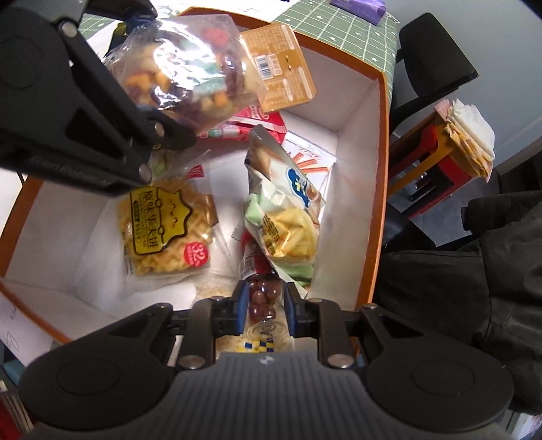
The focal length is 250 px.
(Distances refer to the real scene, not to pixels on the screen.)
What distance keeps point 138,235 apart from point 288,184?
0.124 meters

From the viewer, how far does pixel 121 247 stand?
8.05 inches

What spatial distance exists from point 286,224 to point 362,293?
0.070 metres

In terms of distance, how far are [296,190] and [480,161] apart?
852mm

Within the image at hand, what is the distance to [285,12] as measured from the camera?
0.401 meters

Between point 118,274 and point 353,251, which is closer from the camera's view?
point 353,251

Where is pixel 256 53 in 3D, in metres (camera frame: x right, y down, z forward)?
(-0.007, -0.119, 0.144)

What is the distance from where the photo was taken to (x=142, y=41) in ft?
0.328

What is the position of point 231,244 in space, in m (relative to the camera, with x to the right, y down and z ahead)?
(-0.033, 0.014, 0.230)

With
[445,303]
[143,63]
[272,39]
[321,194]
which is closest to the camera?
[143,63]

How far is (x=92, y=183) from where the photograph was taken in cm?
6.7

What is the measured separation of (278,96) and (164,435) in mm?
172

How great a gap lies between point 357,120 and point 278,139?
0.089 meters

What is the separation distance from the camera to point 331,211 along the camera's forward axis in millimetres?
238

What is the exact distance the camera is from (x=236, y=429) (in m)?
0.035

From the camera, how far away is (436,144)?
0.736m

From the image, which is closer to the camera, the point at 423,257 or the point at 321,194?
the point at 321,194

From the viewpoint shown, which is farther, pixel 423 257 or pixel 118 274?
pixel 423 257

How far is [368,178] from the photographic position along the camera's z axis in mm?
175

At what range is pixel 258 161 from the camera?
0.175m

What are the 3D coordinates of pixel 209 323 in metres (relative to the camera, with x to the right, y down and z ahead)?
(-0.019, 0.031, 0.077)

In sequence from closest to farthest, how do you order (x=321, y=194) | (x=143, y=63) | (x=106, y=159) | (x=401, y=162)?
(x=106, y=159), (x=143, y=63), (x=321, y=194), (x=401, y=162)

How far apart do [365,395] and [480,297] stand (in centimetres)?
50.2
